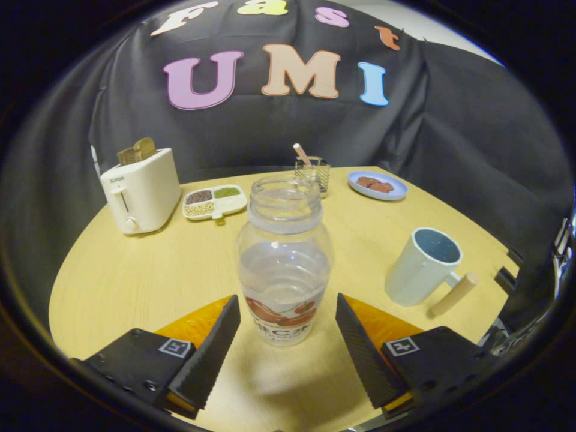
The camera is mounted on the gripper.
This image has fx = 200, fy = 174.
<question>What's the depth to the spot at pixel x=386, y=290?
[A] 22.8cm
[B] 6.3cm
[C] 12.0cm</question>
<answer>A</answer>
<question>What's the length of the vector from the spot at pixel x=204, y=285 to the spot at pixel x=386, y=290?
[A] 15.3cm
[B] 24.7cm</question>
<answer>B</answer>
<question>Roughly how much farther back than the spot at pixel x=304, y=209 is the spot at pixel x=359, y=200?
[A] 63.6cm
[B] 38.7cm
[C] 23.5cm
[D] 14.3cm</question>
<answer>B</answer>
<question>I need to know which of the spot at pixel x=312, y=348 and the spot at pixel x=204, y=285 is farther from the camera.
[A] the spot at pixel x=312, y=348
[B] the spot at pixel x=204, y=285</question>
<answer>B</answer>
<question>distance from camera to the spot at pixel x=405, y=162?
[A] 91.2cm
[B] 251.4cm
[C] 151.4cm
[D] 54.9cm</question>
<answer>A</answer>
<question>I need to know: is the spot at pixel x=143, y=304 over 30cm from the camera?
[A] No
[B] Yes</question>
<answer>A</answer>
<question>How far apart, point to point, are the spot at pixel x=304, y=209 and the spot at pixel x=405, y=162?
[A] 109.5cm
[B] 168.7cm
[C] 46.2cm
[D] 71.1cm</question>
<answer>A</answer>
